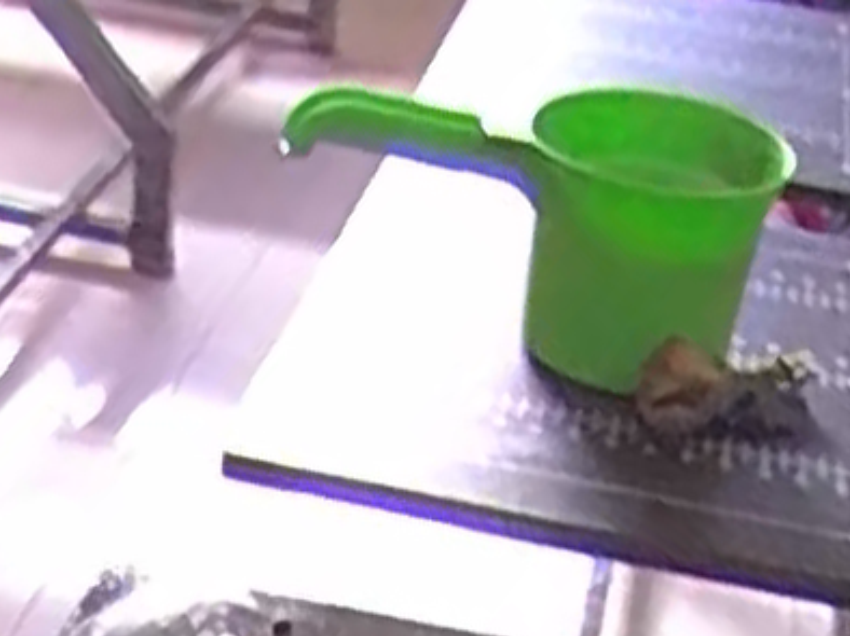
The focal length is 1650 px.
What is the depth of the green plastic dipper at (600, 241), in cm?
91.6
